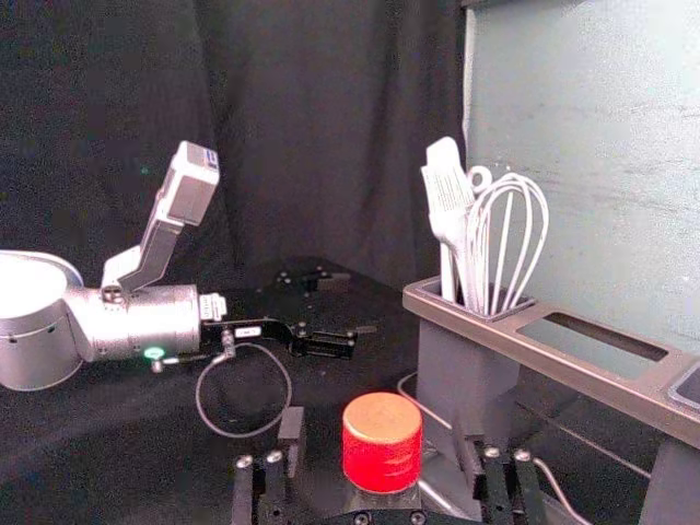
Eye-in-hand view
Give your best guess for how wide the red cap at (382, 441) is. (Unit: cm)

2.9 centimeters

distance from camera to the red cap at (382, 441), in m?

0.147 meters

